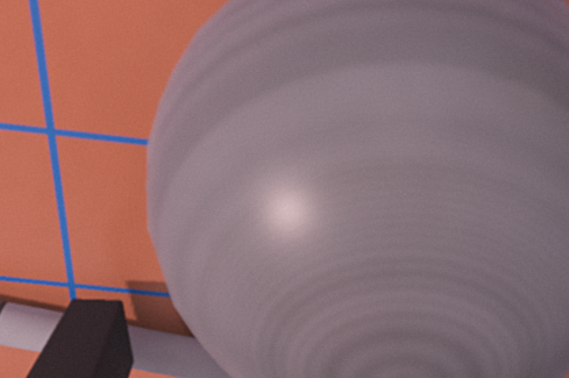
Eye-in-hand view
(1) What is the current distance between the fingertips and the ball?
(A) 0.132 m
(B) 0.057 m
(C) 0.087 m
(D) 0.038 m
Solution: C
